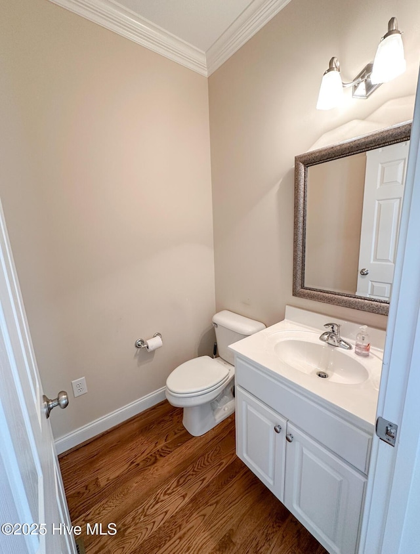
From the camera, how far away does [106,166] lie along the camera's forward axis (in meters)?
1.44

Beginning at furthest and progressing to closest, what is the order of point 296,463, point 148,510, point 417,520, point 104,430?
point 104,430 > point 148,510 > point 296,463 > point 417,520

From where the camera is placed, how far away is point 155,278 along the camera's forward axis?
175 cm

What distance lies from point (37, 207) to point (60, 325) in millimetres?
685

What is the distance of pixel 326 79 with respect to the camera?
1.05 meters

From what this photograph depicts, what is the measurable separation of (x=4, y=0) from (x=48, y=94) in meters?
0.37

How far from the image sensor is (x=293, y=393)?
3.14 feet

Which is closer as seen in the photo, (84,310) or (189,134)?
(84,310)

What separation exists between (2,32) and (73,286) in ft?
4.14

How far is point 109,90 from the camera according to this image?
4.58ft

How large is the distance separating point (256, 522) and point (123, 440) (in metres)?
0.95

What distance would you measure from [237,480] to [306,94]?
216cm

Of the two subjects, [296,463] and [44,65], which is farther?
[44,65]

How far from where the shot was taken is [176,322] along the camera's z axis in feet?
6.32

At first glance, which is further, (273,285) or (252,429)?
(273,285)

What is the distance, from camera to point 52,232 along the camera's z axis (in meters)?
1.31

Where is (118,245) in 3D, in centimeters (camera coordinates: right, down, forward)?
(-62, -21, 155)

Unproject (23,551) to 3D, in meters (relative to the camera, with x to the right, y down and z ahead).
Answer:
(-0.22, 0.33, 0.28)

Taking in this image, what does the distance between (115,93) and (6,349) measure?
1.64m

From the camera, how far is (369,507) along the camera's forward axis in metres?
0.59

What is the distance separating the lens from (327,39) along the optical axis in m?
1.12

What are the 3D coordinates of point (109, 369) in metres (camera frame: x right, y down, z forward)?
(-0.71, 0.65, 1.63)

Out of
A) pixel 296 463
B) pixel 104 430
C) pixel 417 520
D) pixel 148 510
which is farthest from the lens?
pixel 104 430
